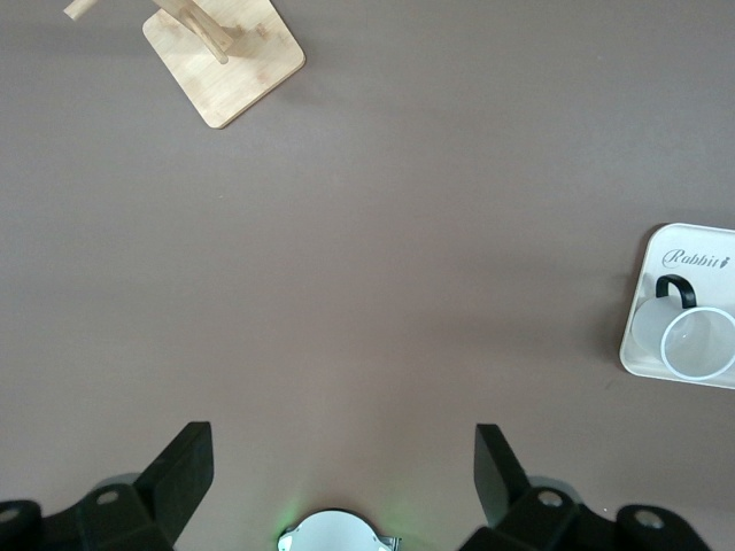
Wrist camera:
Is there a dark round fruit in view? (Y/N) N.
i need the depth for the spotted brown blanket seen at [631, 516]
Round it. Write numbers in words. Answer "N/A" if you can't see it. N/A
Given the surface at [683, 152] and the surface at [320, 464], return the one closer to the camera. The surface at [683, 152].
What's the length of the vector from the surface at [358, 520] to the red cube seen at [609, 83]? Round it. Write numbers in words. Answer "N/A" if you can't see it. N/A
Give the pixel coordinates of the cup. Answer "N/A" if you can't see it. [687, 339]
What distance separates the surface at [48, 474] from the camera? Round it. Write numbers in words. Twenty-nine inches.
